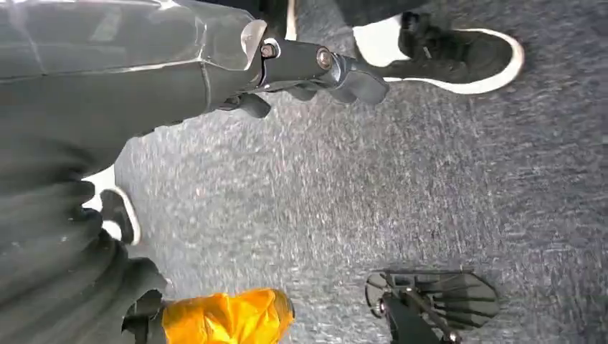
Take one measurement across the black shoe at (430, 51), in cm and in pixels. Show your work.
Real span ≈ 26.2 cm
Opposite edges: (356, 38), (521, 67)
Span in pixels = √((521 - 356)² + (67 - 38)²) = 168 px
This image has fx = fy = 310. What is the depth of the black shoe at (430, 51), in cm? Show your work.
Distance from the camera = focal length × real span / span in pixels = 310 × 26.2 / 168 = 48.3 cm
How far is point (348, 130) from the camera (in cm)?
66.7
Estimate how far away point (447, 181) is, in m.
0.556
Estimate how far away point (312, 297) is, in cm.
71.8
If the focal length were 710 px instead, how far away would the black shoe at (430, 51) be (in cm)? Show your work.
Distance from the camera = focal length × real span / span in pixels = 710 × 26.2 / 168 = 110.7 cm
